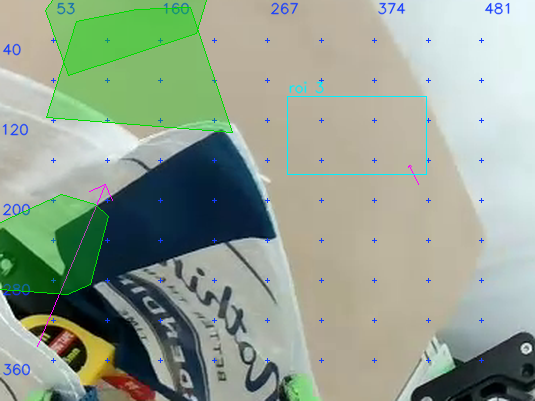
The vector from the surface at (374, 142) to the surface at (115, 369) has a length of 0.453m.
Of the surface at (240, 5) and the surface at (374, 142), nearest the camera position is the surface at (240, 5).
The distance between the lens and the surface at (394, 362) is 0.593m.
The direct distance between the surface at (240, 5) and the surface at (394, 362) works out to 0.435m.
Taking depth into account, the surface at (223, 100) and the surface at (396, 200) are 0.270m apart.
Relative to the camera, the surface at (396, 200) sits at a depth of 0.642m.
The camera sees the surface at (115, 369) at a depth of 0.265m.
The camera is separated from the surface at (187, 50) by 0.469m.
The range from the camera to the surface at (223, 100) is 0.485m.
